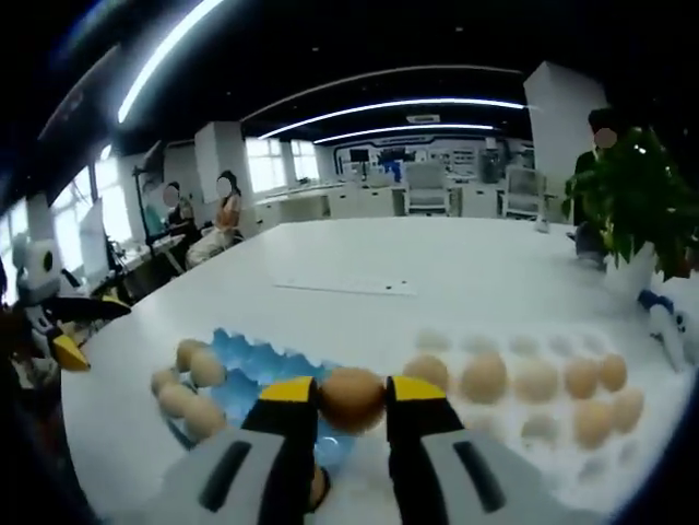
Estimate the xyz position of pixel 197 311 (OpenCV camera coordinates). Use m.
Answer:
(-0.327, 0.085, 0.398)

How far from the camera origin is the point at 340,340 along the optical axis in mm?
288

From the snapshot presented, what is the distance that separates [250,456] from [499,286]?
1.367ft

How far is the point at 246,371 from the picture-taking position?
20.4cm

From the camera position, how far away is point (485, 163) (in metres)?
2.440

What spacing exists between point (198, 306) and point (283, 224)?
29.96 inches

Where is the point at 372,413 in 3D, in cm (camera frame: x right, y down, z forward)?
(1.0, 6.9, 9.6)

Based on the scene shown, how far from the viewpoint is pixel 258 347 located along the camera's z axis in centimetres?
23.9

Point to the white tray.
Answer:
(655, 438)

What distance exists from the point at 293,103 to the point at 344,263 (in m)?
4.515

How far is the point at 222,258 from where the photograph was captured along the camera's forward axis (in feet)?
2.378

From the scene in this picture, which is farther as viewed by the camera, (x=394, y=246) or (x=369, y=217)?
(x=369, y=217)

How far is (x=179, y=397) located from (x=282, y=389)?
0.160m

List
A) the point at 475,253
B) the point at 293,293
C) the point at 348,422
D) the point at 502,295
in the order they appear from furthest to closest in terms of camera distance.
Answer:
the point at 475,253 > the point at 293,293 > the point at 502,295 > the point at 348,422

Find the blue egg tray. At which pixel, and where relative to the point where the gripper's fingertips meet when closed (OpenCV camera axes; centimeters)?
(253, 361), offset (-12.3, 4.7, 10.1)

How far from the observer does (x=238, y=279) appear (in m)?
0.525

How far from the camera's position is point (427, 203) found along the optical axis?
2269mm

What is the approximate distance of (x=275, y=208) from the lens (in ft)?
10.018
